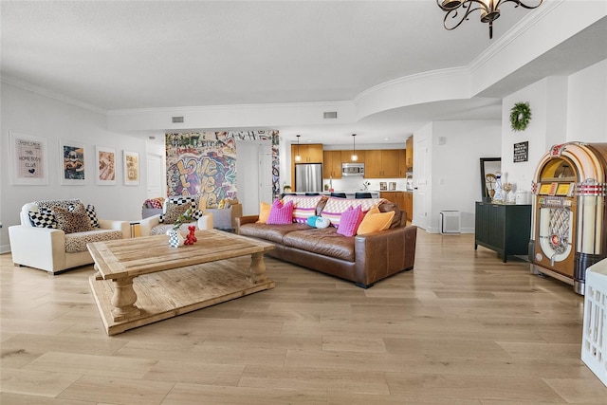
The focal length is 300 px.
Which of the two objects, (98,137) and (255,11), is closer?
(255,11)

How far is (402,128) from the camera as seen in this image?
23.5 feet

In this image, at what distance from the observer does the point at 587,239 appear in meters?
2.83

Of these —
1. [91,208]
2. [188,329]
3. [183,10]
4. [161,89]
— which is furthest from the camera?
[161,89]

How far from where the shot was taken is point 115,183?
704 centimetres

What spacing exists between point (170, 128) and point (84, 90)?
5.56ft

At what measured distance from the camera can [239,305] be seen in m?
2.63

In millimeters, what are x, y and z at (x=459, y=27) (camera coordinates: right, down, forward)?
(1770, -1980, 3354)

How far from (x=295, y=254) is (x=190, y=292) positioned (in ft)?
4.50

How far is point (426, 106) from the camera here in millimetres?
5121

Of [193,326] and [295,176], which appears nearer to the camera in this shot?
[193,326]

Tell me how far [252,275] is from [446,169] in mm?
5177

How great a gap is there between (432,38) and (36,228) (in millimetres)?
5493

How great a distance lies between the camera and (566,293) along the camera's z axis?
114 inches

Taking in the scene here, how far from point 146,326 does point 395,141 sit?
347 inches

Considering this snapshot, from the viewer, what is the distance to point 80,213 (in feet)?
13.6

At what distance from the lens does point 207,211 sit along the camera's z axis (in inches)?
252

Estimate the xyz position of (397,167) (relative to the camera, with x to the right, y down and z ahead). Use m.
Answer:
(3.16, -1.18, 9.90)

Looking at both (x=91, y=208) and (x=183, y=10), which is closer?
(x=183, y=10)

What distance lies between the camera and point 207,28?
3.35 metres

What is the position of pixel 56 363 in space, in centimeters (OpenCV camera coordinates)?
(-150, 98, 179)

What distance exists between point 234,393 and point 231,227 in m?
5.08

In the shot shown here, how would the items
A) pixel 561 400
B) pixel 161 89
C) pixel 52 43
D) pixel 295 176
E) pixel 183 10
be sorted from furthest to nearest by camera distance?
pixel 295 176, pixel 161 89, pixel 52 43, pixel 183 10, pixel 561 400
